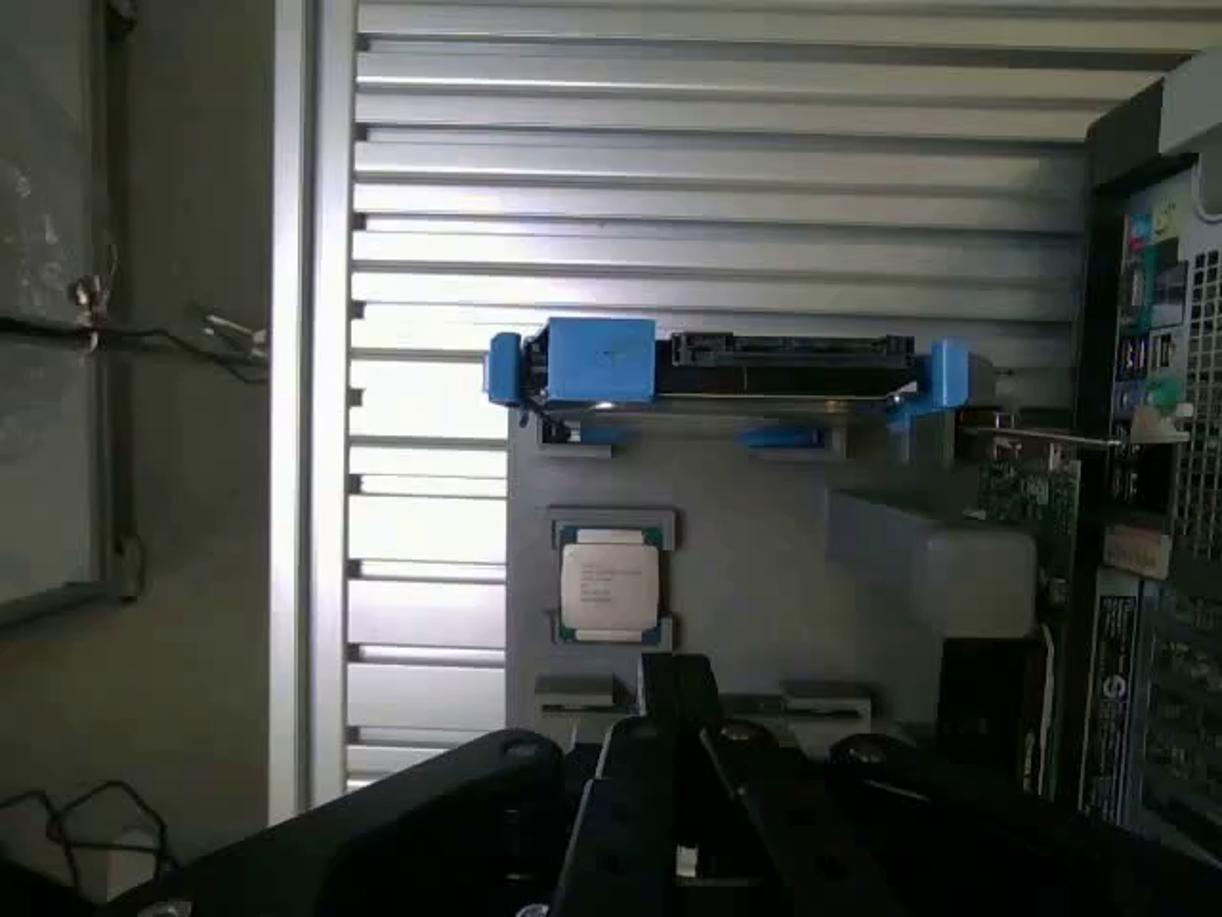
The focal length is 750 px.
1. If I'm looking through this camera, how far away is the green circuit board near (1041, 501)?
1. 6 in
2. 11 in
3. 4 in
2
